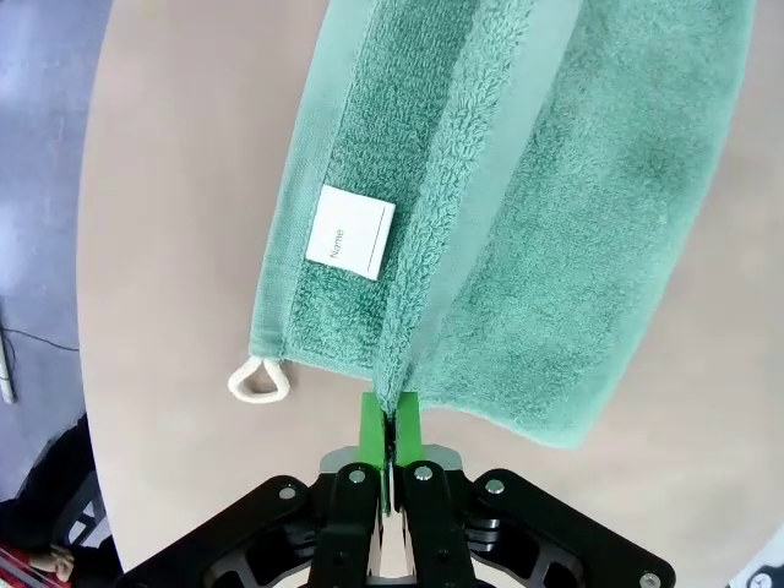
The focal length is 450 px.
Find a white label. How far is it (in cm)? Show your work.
Position in the image: (349, 234)
Edges: (340, 268), (360, 195)
Apparent span = √((360 - 340)² + (268 - 195)²) = 76 px
Actual span ≈ 3.1 cm
Distance = focal length × actual span / apparent span = 450 × 3.1 / 76 = 18.4 cm
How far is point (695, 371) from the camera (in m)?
0.199
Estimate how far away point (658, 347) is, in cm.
19.4
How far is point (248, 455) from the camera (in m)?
0.229
